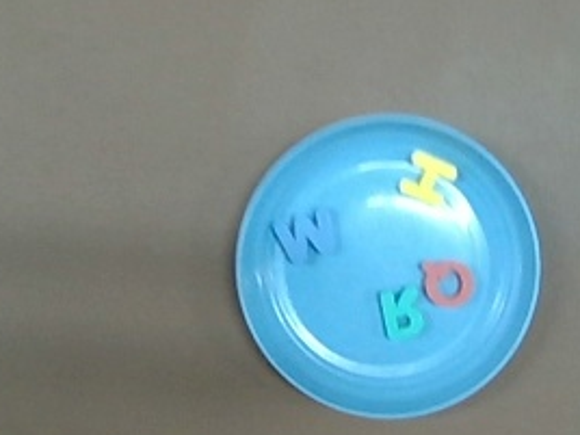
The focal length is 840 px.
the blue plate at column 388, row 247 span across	19.7 centimetres
